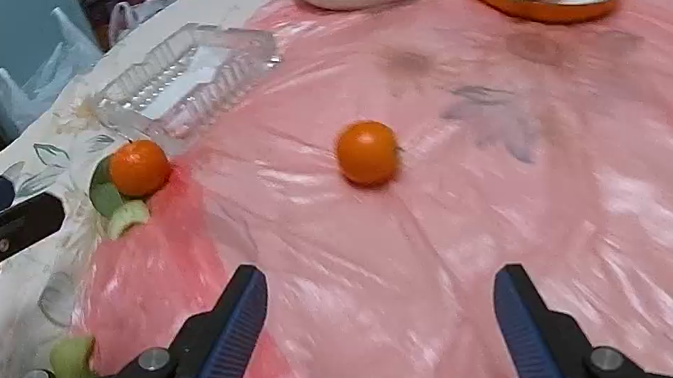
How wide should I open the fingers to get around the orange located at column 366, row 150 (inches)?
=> 1.4 inches
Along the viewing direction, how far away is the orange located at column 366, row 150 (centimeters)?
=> 25.2 centimeters
